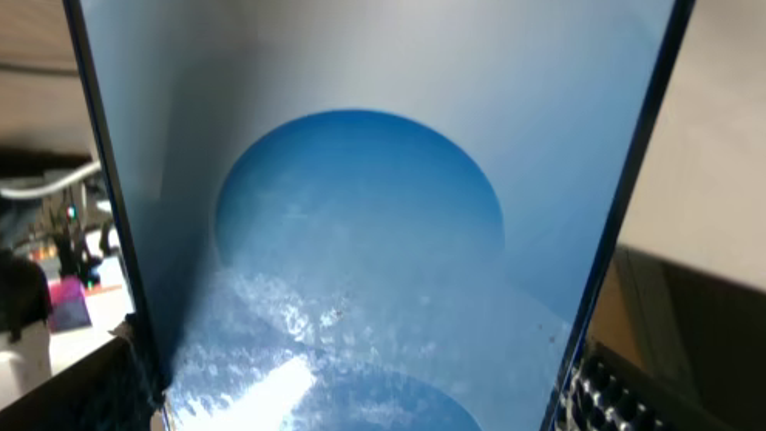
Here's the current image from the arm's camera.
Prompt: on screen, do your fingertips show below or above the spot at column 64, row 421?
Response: above

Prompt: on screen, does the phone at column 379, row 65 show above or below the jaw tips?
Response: above

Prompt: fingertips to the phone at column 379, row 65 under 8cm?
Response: yes

